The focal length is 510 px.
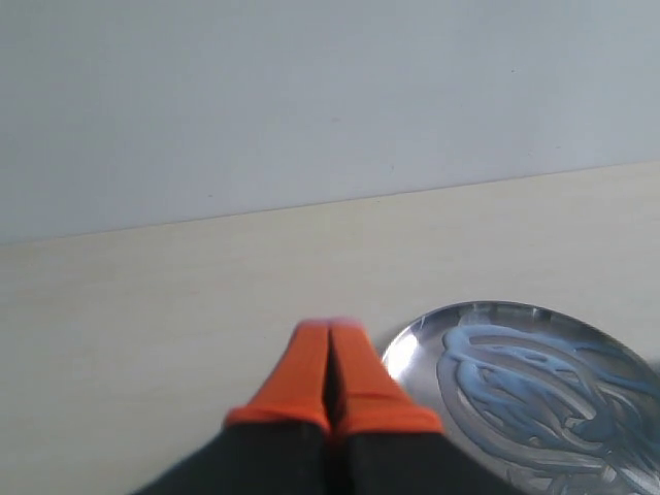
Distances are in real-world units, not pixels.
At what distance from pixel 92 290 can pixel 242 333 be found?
0.19 metres

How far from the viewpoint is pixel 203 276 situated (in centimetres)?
57.4

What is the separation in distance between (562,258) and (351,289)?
245mm

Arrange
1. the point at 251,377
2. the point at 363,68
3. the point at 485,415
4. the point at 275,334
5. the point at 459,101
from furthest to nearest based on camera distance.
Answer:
the point at 459,101 > the point at 363,68 > the point at 275,334 > the point at 251,377 > the point at 485,415

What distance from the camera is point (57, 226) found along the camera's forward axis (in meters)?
0.63

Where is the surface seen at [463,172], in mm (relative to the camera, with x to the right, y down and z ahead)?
(188, -71, 708)

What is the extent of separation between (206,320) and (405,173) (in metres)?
0.33

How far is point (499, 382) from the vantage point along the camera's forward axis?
1.455 feet

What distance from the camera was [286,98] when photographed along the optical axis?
1.933 ft

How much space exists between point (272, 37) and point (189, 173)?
0.631 feet

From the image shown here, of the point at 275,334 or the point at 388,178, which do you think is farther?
the point at 388,178

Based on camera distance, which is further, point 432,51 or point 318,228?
point 318,228

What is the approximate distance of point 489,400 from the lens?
429mm

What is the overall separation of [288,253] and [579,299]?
0.32 metres

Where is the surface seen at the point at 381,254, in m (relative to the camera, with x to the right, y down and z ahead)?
(0.062, 0.036, 0.600)

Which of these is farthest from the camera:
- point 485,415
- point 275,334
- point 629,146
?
point 629,146

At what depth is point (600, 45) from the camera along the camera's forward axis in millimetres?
631

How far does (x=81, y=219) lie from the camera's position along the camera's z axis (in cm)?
63.0

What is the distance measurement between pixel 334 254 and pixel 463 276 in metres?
0.15

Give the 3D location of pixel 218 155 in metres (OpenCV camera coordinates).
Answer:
(-0.133, -0.083, 0.614)

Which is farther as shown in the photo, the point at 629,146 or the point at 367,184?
the point at 629,146

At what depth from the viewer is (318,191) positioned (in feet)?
2.22

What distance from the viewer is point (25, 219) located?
614 mm
